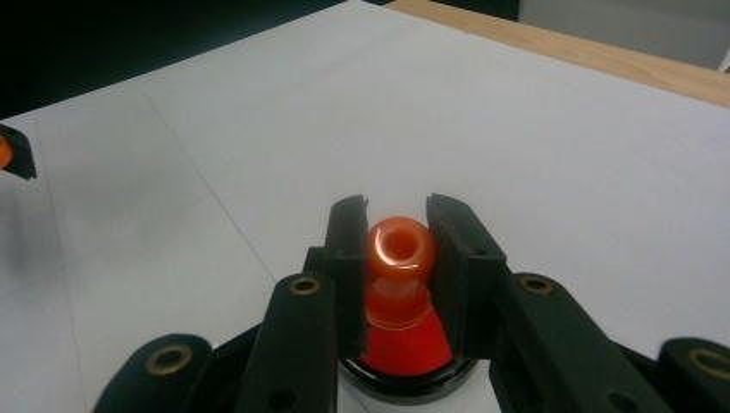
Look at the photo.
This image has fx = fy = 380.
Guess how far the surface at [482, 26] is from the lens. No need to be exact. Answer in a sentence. The image puts the surface at [482, 26] at a depth of 43 cm.
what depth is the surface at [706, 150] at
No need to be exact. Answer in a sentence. In camera coordinates, the surface at [706, 150] has a depth of 22 cm.
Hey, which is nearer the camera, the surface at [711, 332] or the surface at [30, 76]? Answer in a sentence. Checking the surface at [711, 332] against the surface at [30, 76], the one with less depth is the surface at [711, 332].
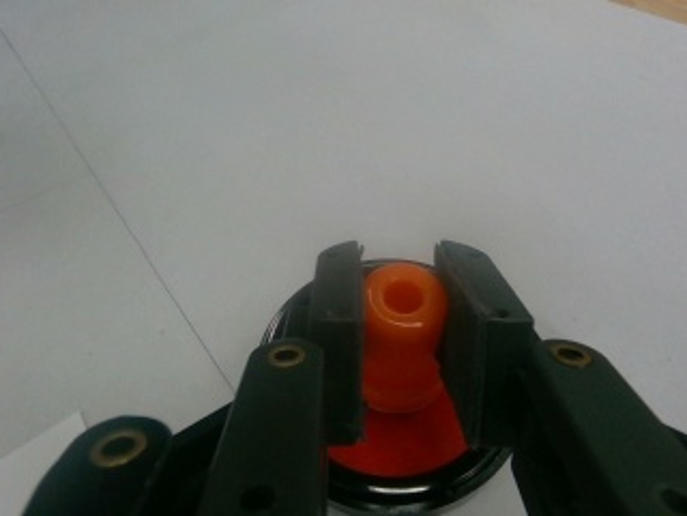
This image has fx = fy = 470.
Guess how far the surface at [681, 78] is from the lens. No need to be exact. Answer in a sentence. The image puts the surface at [681, 78] at a depth of 22 cm.
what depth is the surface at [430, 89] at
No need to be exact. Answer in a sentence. In camera coordinates, the surface at [430, 89] has a depth of 22 cm.
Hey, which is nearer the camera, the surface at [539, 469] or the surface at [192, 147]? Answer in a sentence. Checking the surface at [539, 469] against the surface at [192, 147], the one with less depth is the surface at [539, 469].
